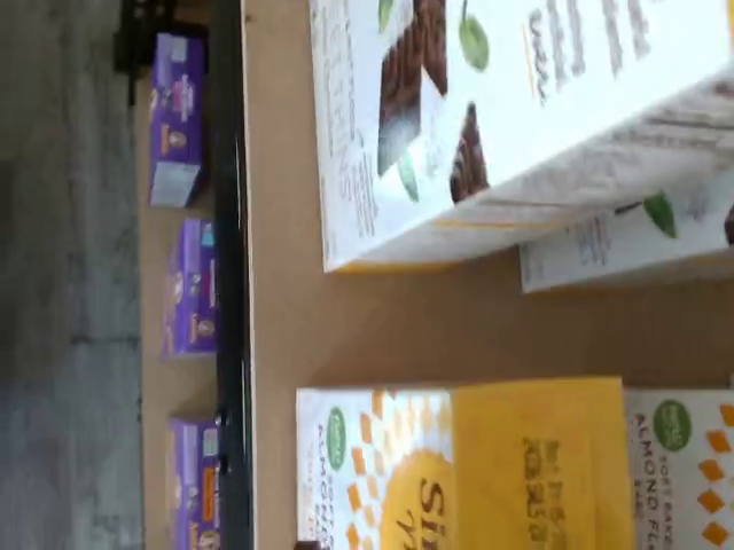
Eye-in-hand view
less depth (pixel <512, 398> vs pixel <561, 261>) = pixel <512, 398>
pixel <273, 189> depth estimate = 27.8 centimeters
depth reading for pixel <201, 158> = 73.2 centimeters
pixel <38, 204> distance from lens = 92.8 centimeters
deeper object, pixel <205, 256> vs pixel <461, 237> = pixel <205, 256>
